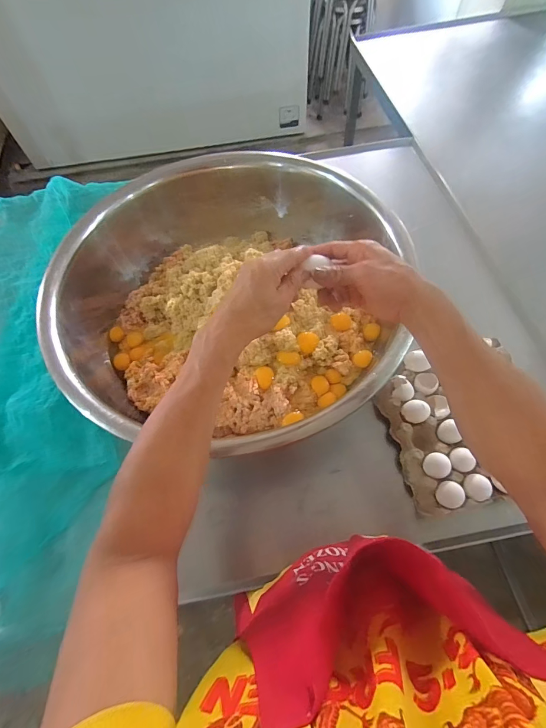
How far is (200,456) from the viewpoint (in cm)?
33.6

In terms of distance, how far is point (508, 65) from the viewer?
1.223 metres

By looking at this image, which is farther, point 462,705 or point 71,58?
point 71,58

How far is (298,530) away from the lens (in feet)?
2.727

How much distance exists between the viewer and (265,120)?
2.337 metres

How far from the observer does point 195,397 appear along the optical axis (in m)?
0.336

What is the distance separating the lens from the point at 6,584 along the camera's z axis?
1.829 feet

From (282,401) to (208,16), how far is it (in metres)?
2.491

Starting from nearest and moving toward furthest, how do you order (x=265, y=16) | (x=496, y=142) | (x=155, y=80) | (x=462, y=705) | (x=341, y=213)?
(x=462, y=705), (x=341, y=213), (x=496, y=142), (x=265, y=16), (x=155, y=80)

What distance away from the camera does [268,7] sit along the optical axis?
1.846 meters

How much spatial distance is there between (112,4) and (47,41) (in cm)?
42.2

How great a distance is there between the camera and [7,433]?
657 millimetres

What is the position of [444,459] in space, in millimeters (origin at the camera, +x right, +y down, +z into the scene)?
(290, 161, 576)

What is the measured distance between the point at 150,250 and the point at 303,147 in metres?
2.023

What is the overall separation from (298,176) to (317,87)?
2153mm

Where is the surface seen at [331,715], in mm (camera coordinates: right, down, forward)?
(32, 193, 187)

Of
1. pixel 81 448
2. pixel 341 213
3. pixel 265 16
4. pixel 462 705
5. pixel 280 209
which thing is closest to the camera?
pixel 462 705

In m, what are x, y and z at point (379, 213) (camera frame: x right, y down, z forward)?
(0.205, -0.290, 0.657)

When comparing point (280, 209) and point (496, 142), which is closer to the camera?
point (280, 209)

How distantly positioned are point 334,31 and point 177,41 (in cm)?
94.0

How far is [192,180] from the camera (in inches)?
29.56

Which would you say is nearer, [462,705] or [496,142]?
[462,705]

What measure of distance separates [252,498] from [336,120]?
255.7 cm
